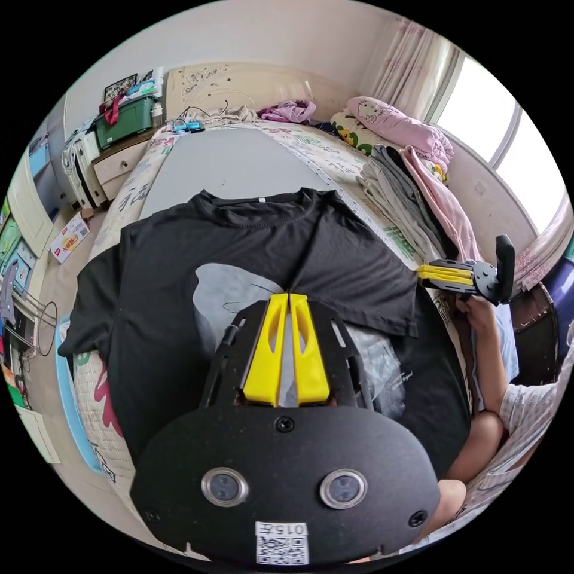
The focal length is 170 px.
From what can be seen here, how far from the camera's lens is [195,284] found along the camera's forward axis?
0.195 m

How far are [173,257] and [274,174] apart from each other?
0.339m

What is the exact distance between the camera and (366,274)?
247 millimetres

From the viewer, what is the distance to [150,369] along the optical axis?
0.136 m

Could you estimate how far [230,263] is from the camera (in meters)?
0.219

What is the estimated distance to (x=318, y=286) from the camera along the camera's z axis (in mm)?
225

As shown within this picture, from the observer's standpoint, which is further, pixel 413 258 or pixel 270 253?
pixel 413 258

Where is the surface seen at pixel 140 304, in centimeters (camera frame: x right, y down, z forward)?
(-19.2, 1.6, 16.5)

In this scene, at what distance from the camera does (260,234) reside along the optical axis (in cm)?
25.3

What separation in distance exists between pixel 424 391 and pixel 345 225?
0.318 m

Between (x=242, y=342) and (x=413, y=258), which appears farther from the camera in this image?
(x=413, y=258)

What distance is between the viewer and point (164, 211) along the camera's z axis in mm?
233

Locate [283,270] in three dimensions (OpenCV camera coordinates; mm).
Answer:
(-7, -30, 230)

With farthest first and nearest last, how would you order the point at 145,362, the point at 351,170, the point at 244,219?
the point at 351,170
the point at 244,219
the point at 145,362

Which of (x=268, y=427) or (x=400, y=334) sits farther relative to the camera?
(x=400, y=334)

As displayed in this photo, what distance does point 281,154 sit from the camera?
47.9 centimetres

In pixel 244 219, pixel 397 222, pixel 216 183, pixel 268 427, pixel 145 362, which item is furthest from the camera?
pixel 397 222

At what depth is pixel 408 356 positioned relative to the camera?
0.194m

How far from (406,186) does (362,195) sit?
0.138 m

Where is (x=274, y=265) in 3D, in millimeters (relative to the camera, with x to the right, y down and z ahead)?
(-21, -37, 231)

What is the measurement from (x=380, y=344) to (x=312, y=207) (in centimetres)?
27.4

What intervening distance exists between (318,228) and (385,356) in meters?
0.228

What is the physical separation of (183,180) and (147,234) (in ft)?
0.676
